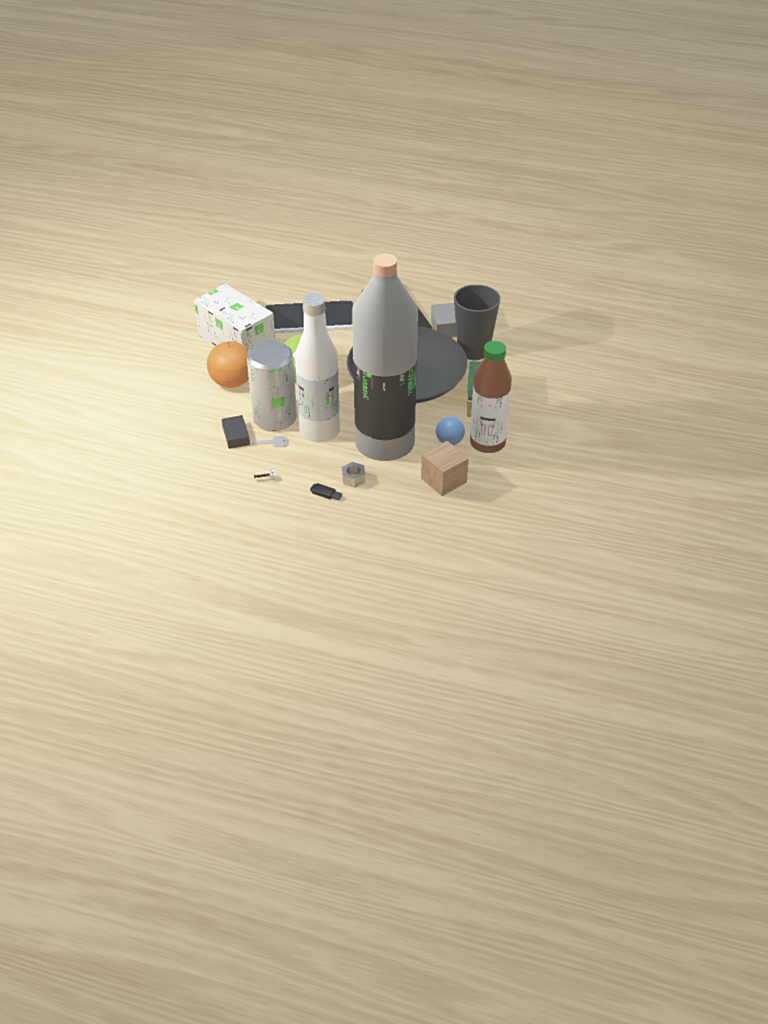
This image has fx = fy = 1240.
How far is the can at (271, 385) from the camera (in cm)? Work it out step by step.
Actual size ≈ 13.2 cm
Edges: (269, 341), (274, 430)
Apparent size = sqrt((274 - 269)^2 + (430 - 341)^2) = 89 px
Depth = focal length * actual size / apparent size = 1240 * 13.2 / 89 = 183.9 cm
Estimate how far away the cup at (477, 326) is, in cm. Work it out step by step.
Actual size ≈ 11.6 cm
Edges: (477, 284), (477, 359)
Apparent size = 359 - 284 = 75 px
Depth = focal length * actual size / apparent size = 1240 * 11.6 / 75 = 191.8 cm
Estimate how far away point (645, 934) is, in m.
1.274
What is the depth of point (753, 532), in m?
1.686
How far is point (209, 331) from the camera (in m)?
1.966
